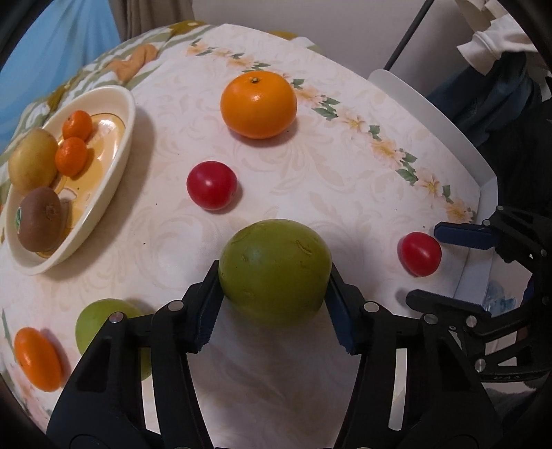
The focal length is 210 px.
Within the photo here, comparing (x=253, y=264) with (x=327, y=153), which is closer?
(x=253, y=264)

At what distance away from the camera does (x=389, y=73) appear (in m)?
0.18

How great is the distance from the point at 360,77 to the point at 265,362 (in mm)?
295

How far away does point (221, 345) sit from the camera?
106 millimetres

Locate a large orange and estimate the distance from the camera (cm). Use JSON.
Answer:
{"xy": [258, 103], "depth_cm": 13.1}

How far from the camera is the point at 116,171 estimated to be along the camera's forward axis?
111mm

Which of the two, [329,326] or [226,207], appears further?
[226,207]

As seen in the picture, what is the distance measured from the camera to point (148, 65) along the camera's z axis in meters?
0.52

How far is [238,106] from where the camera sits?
133 millimetres

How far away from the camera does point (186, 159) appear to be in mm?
154

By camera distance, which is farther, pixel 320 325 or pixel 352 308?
pixel 320 325

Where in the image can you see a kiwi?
(39,223)

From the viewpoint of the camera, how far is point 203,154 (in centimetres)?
15.7

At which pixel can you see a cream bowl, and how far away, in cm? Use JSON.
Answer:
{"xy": [114, 166], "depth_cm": 10.7}

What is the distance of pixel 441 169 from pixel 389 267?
5.28 inches

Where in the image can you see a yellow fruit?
(32, 163)

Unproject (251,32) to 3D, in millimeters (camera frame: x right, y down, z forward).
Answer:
(-37, -278, 244)

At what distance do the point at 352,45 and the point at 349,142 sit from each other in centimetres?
64.3

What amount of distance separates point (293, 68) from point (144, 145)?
19.0 centimetres

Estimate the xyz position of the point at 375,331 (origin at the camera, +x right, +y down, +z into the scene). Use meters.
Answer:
(0.036, 0.043, 0.061)

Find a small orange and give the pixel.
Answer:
(38, 359)

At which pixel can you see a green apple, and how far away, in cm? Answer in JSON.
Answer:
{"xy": [276, 268], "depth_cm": 8.1}

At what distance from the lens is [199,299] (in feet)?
0.27
